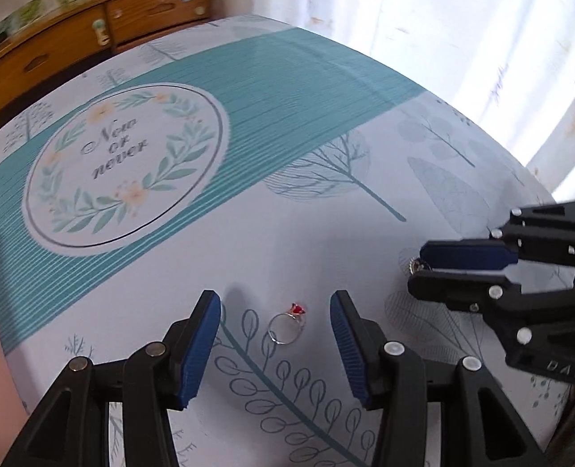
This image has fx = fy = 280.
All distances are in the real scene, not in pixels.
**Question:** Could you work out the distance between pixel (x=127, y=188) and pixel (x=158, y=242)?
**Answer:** 0.055 metres

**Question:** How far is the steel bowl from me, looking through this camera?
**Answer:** I can't answer that: there isn't a steel bowl in the photo.

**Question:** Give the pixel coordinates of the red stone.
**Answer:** (x=297, y=309)

